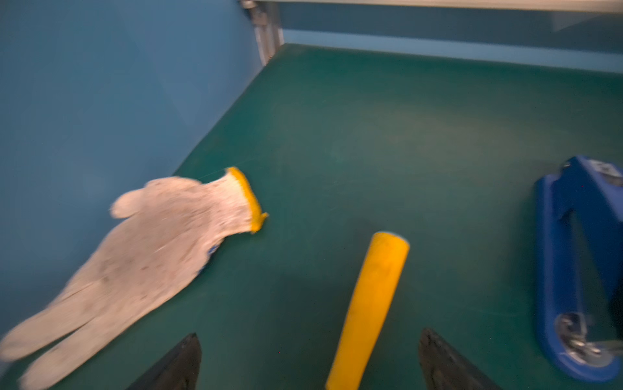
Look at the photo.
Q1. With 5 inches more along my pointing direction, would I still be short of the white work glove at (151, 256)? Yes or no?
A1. no

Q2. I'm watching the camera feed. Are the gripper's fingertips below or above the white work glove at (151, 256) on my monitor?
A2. below

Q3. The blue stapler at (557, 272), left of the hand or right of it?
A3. right

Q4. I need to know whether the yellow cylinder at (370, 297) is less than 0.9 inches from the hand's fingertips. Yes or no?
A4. no

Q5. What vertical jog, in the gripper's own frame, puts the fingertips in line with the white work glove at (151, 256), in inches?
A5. down by 1.1 inches

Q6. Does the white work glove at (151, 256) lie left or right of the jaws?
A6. left

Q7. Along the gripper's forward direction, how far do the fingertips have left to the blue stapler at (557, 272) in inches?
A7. 2.2 inches

